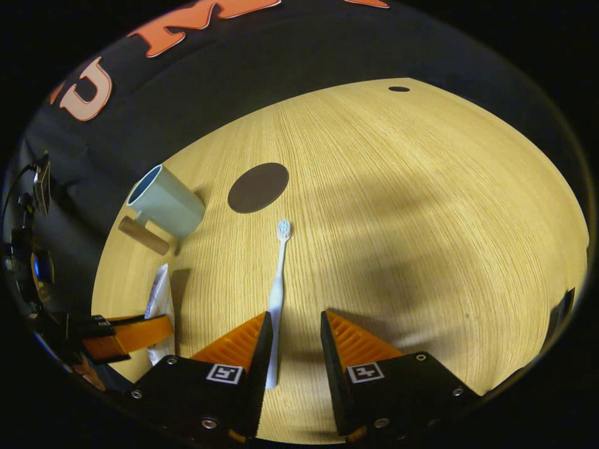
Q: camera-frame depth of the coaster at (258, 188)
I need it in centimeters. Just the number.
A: 24.6
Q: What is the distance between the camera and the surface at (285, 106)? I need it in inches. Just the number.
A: 16.0
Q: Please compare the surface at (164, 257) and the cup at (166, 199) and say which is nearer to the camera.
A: cup at (166, 199)
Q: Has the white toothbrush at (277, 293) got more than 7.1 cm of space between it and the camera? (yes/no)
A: yes
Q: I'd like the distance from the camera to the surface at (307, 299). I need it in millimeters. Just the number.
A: 149
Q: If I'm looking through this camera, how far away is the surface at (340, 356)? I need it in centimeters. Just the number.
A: 8.1
